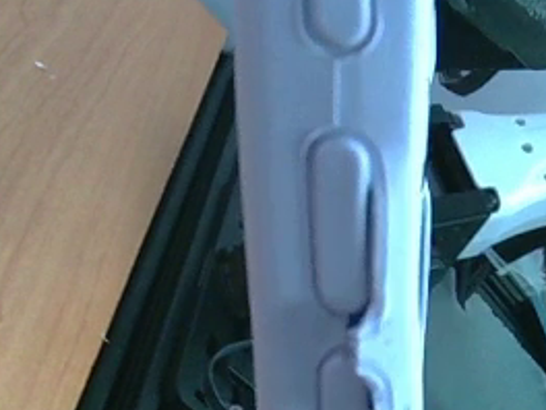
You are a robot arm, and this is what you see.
What depth would a depth sensor at the camera report for the spot at pixel (437, 212)? Write numbers in words.
fifteen inches
Give an estimate of the distance between the spot at pixel (234, 284) and the spot at pixel (437, 212). Write numbers in words.
five inches
Could you check if the spot at pixel (123, 406) is closer to the camera than 5.7 inches? Yes or no?
no
camera to the spot at pixel (234, 284) distance pls
Write numbers in words.
seventeen inches
Say whether the spot at pixel (476, 359) is located less than 20 inches from the camera that shot this. Yes or no?
no
Find the depth of the spot at pixel (154, 158). Write numbers in words.
nineteen inches
Depth reading at the spot at pixel (61, 27)? Write numbers in words.
nineteen inches
Could you work out the distance between the spot at pixel (154, 158) and the spot at pixel (123, 406)? Write numbers in words.
seven inches
